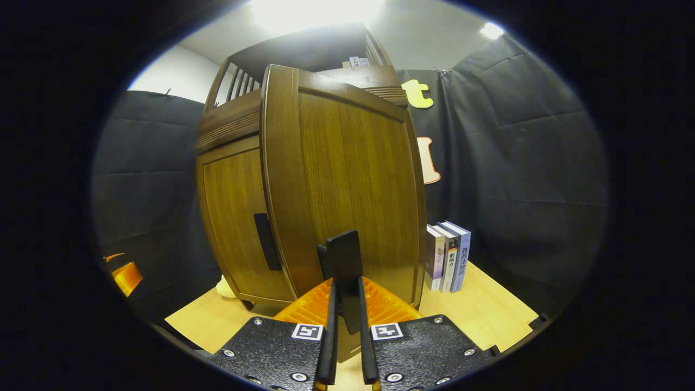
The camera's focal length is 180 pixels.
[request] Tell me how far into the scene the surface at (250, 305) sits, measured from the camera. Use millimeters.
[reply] 443 millimeters.
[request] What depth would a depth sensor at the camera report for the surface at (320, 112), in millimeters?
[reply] 170 millimeters.
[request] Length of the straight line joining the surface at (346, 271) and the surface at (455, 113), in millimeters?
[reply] 1142 millimeters.
